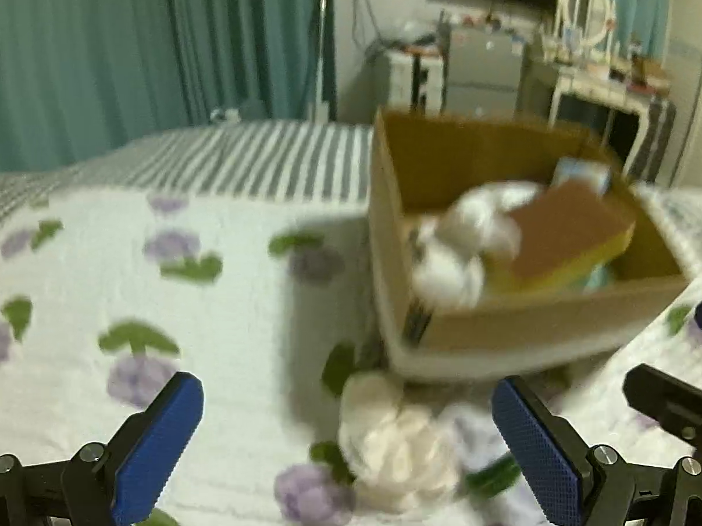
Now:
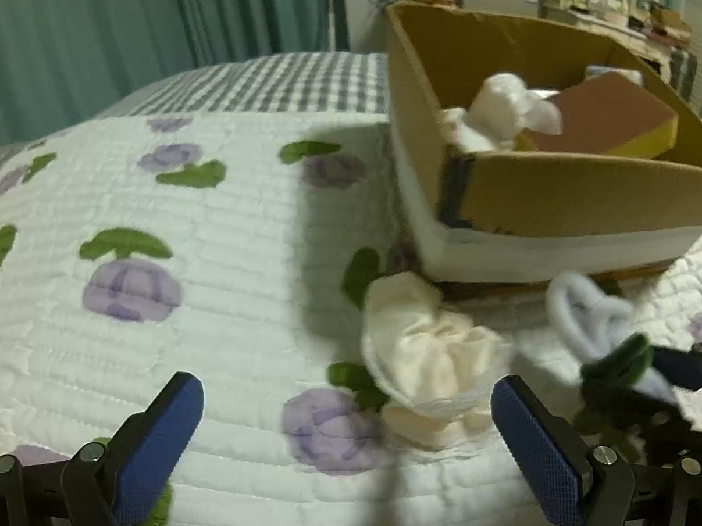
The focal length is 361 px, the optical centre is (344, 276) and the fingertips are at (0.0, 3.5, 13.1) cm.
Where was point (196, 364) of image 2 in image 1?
[203, 444]
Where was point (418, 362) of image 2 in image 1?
[381, 451]
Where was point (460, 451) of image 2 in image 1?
[416, 514]
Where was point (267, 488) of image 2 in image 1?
out of view
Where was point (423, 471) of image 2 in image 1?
out of view
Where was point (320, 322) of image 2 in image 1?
[303, 409]
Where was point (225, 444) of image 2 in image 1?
[227, 505]
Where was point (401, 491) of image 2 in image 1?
out of view
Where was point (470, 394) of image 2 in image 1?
[422, 476]
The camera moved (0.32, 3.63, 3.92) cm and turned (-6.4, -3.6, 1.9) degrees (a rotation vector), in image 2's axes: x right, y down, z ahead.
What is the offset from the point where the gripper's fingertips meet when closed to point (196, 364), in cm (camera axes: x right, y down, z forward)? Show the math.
Same point in image 1: (203, 444)
Lens distortion: too large to triangulate
Depth by eye: about 14.5 cm
Right of the camera: about -6.5 cm
Down from the camera: about 3.8 cm
Offset = (right, down, depth) - fingertips = (-6.5, 3.8, 14.5) - (0.0, 3.5, 13.1) = (-6.5, 0.3, 1.4) cm
Between the fingers? no
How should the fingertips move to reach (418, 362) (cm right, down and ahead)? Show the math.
Same point in image 1: (381, 451)
Lens distortion: too large to triangulate
Depth by eye: about 13.9 cm
Right of the camera = (x - centre x) * depth / focal length = (418 - 344) * 13.9 / 361 = 2.8 cm
Down from the camera = (y - centre y) * depth / focal length = (362 - 276) * 13.9 / 361 = 3.3 cm
Offset = (right, down, depth) - fingertips = (2.8, 3.3, 13.9) - (0.0, 3.5, 13.1) = (2.8, -0.2, 0.8) cm
Between the fingers? maybe
